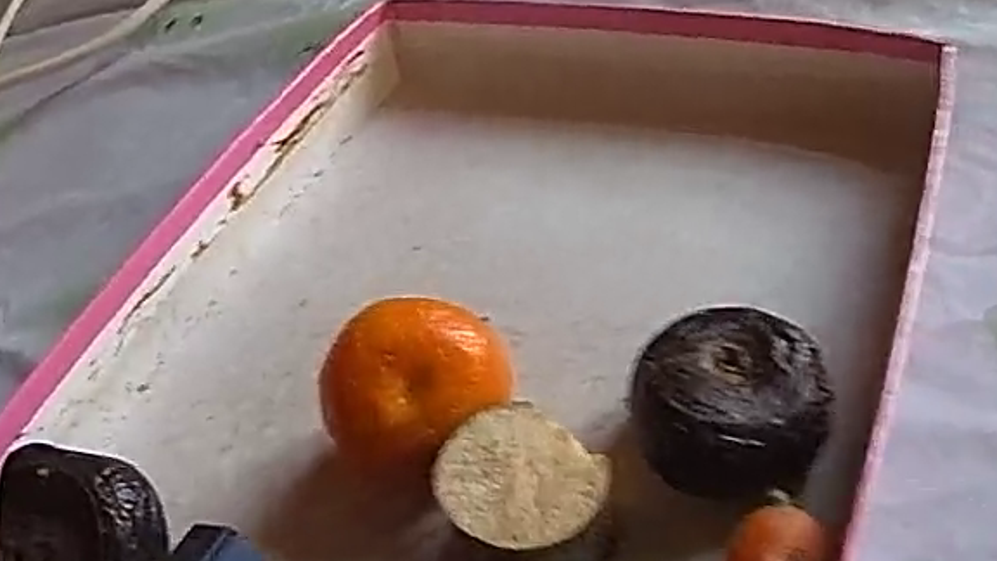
How wide is the dark wrinkled round fruit at <733, 399> from the gripper's point of view?
1.6 inches wide.
Estimate how far from the lens the tray is.
12.0 inches.
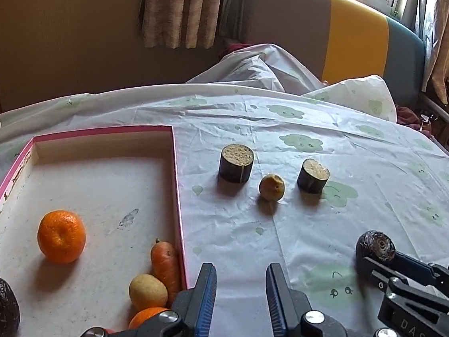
How wide is the small yellow-brown fruit at <271, 187> from the gripper's point of view?
1.0 inches wide.
Estimate how far from the lens the round orange at <61, 230> is.
5.6 inches.
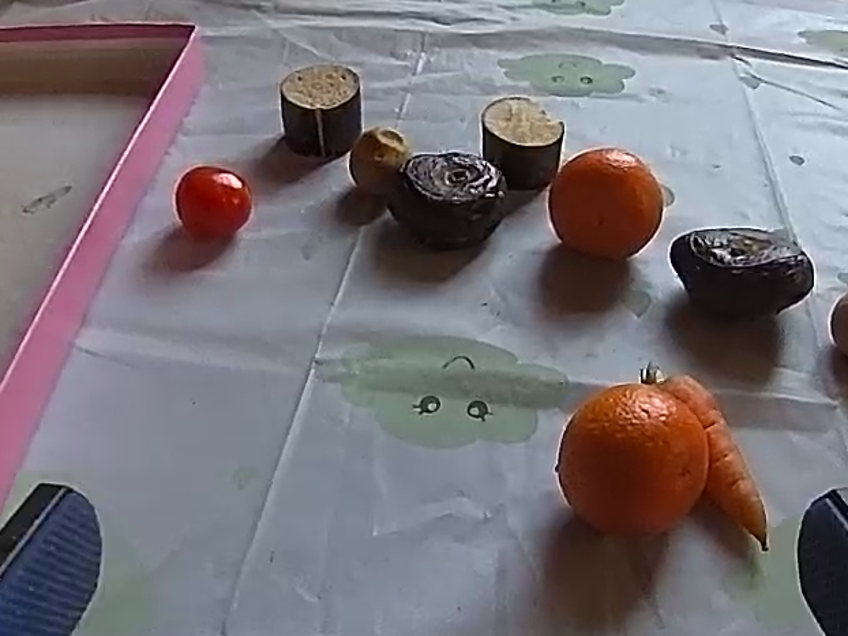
How wide is the orange at <631, 446> from the gripper's point of view?
1.5 inches wide.
Estimate how far from the lens the tomato is.
11.8 inches.
